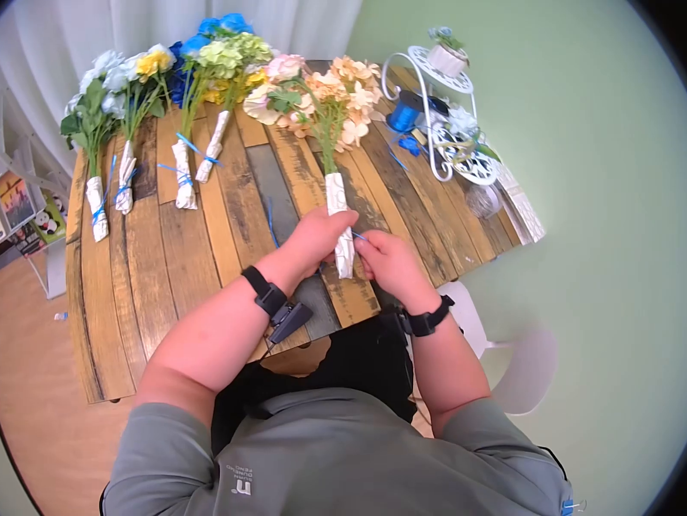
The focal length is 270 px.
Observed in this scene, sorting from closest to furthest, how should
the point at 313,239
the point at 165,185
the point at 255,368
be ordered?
1. the point at 313,239
2. the point at 165,185
3. the point at 255,368

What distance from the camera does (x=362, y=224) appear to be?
20.35 inches

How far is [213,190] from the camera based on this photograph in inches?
17.73

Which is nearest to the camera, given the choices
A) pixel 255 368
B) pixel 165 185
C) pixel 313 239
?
pixel 313 239

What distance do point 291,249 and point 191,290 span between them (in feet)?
0.613

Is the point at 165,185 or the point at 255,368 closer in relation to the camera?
the point at 165,185

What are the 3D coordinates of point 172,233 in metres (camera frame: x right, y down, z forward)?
(-0.305, -0.047, 0.401)

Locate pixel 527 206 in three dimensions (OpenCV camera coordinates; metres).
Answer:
(0.561, -0.159, 0.650)

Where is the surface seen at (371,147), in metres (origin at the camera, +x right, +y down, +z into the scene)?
(0.070, -0.266, 0.599)

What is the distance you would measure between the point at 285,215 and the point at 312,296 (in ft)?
0.514

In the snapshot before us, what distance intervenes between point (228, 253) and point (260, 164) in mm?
205

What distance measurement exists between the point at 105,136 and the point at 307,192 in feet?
1.810

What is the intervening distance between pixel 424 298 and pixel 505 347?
2.190 ft

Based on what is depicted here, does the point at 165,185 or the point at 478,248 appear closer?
the point at 165,185

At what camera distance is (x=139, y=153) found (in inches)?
16.82

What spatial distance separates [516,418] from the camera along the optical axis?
452 millimetres

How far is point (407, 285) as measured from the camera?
1.204 ft

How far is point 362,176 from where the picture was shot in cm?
56.0

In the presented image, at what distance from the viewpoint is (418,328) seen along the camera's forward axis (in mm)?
370

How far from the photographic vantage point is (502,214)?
665 millimetres

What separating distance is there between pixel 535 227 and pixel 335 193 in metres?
0.623

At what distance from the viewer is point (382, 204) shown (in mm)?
547
